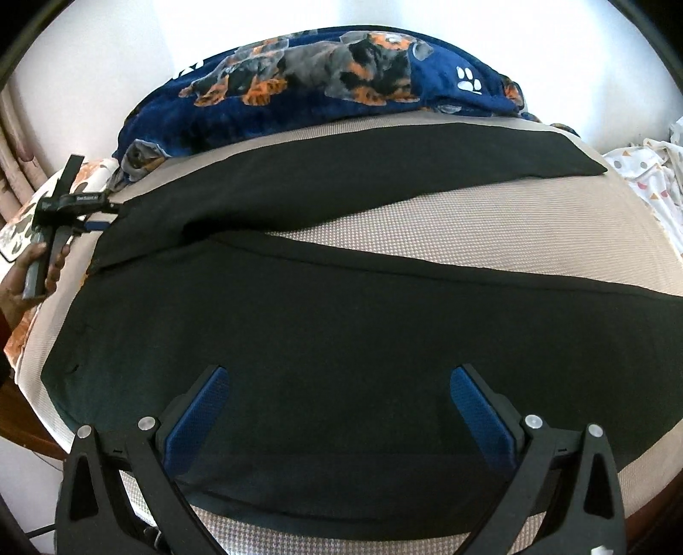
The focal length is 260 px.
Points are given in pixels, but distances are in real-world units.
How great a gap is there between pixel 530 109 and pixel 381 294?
0.628 meters

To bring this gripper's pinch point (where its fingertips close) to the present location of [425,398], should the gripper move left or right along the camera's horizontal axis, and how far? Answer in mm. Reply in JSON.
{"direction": "right", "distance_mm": 44}

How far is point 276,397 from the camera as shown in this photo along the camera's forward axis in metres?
0.135

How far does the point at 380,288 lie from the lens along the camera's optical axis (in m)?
0.167

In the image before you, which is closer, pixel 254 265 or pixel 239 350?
pixel 239 350

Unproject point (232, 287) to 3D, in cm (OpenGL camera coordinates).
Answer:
(-7.8, 0.2, -18.3)

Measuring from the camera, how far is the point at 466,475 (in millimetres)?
96

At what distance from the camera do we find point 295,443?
119 millimetres

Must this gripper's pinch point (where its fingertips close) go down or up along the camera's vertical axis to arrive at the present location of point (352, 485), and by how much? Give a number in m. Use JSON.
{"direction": "down", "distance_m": 0.059}

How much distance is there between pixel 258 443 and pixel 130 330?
0.513 ft

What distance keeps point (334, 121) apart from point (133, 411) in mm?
450

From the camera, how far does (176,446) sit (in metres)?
0.060

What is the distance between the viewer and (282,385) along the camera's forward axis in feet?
0.455

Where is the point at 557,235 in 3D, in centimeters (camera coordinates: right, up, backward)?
(20.0, 5.1, -17.7)

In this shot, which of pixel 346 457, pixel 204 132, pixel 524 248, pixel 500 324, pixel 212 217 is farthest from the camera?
pixel 204 132

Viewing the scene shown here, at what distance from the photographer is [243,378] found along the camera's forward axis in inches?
5.65

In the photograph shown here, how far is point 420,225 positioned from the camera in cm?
20.0

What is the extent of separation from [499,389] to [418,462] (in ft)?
0.194

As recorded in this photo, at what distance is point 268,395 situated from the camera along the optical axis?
0.136m

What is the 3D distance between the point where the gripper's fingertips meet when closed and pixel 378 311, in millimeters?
44

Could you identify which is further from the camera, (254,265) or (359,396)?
(254,265)

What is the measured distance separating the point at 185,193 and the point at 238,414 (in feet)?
0.851

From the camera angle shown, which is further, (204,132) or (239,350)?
(204,132)

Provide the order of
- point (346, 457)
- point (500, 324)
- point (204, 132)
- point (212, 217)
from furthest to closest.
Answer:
point (204, 132) > point (212, 217) > point (500, 324) > point (346, 457)

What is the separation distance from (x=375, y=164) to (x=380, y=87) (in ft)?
0.603

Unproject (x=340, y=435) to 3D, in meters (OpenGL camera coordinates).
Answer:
(0.000, -0.074, -0.120)

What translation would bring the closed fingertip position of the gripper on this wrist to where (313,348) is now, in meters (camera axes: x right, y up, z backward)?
(-0.016, 0.003, -0.020)
